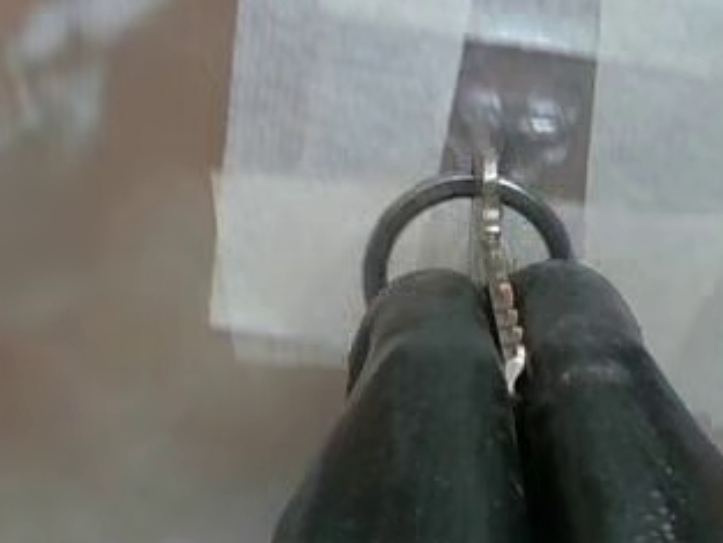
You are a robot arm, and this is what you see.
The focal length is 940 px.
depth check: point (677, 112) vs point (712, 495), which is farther point (677, 112)
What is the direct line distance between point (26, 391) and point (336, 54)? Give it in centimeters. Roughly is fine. Somewhere around 8 centimeters.
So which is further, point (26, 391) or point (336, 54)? Looks like point (26, 391).
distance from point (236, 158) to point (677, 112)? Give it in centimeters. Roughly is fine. About 7 centimeters.
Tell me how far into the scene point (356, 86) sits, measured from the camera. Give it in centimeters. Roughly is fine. The depth is 14 centimeters.
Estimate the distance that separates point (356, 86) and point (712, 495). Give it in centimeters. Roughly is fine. Roughly 9 centimeters in a straight line.
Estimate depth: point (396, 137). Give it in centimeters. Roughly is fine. The depth is 15 centimeters.
